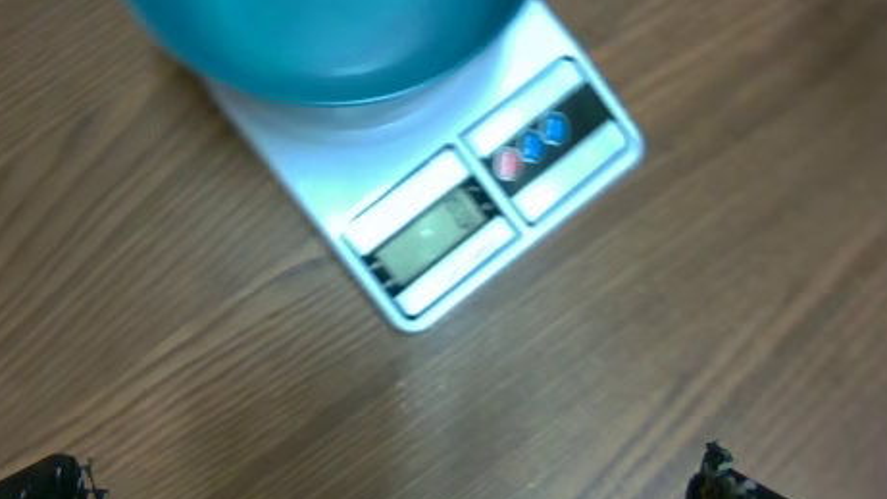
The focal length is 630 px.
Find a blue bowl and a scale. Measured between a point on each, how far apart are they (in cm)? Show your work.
Blue bowl: pixel (322, 12), depth ≈ 28.0 cm
Scale: pixel (433, 176), depth ≈ 29.5 cm
Difference in the image plane ≈ 8.8 cm
Depth difference = 29.5 − 28.0 = 1.5 cm
Straight-line distance = √(difference in the image plane² + depth difference²) = √(8.8² + 1.5²) = 8.9 cm
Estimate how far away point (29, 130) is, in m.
0.311
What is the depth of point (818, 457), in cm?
31.1
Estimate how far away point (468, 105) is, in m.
0.296
